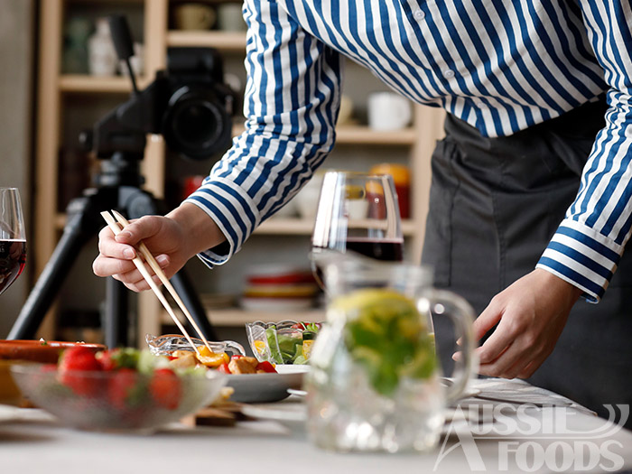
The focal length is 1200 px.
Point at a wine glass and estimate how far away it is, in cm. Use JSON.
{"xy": [357, 218], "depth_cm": 142.9}
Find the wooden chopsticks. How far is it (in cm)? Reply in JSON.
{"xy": [161, 275], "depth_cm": 148.0}
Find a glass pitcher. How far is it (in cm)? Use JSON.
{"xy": [383, 358], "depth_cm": 102.5}
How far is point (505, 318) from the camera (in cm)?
146.3
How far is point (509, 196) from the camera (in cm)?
201.0
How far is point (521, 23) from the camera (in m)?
1.778
